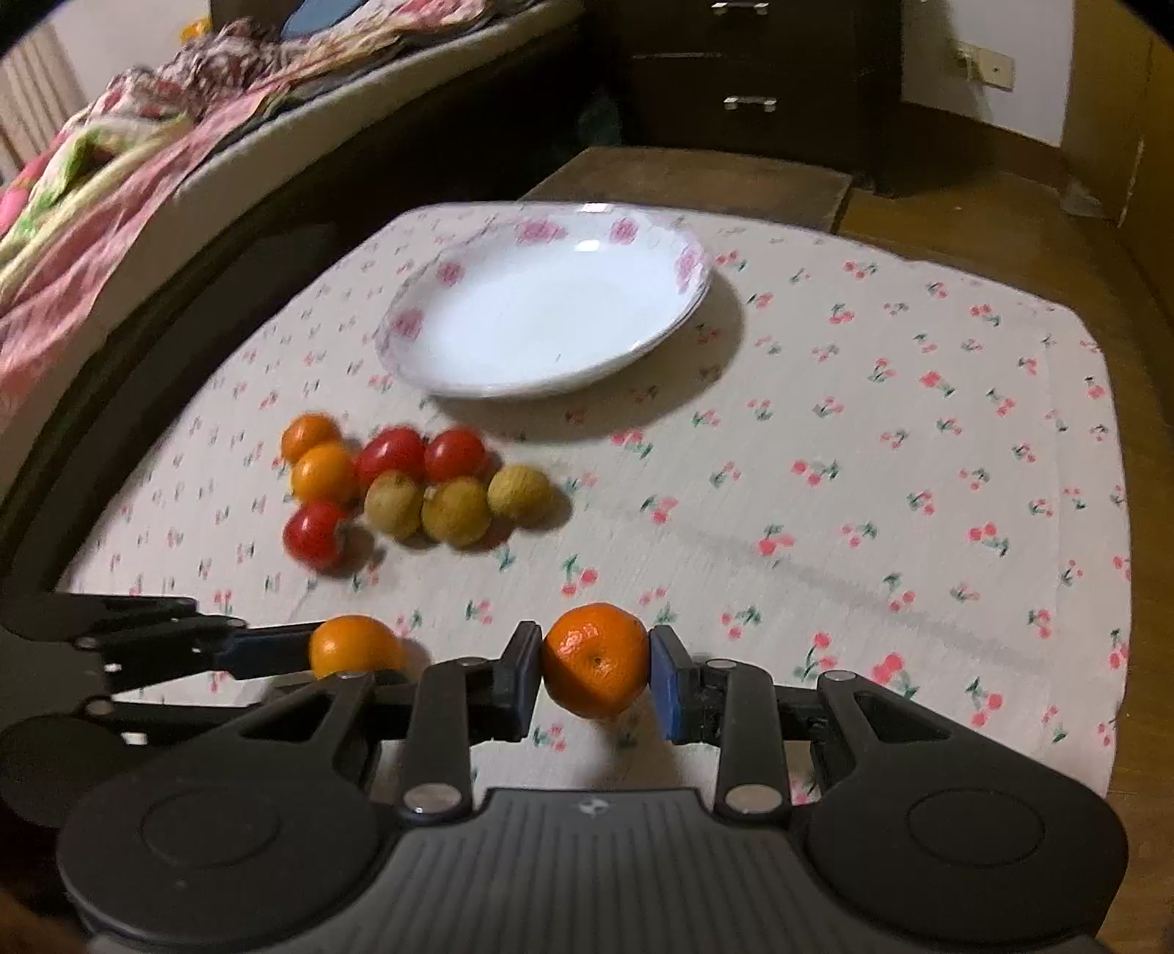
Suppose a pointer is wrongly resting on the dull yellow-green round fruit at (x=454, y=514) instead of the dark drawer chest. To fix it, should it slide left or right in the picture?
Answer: Right.
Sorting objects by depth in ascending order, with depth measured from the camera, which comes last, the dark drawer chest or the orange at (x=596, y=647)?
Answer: The dark drawer chest.
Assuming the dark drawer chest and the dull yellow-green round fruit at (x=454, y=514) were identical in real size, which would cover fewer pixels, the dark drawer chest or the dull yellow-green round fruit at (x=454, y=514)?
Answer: The dark drawer chest.
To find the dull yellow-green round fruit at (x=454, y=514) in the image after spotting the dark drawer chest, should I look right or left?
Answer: Left.
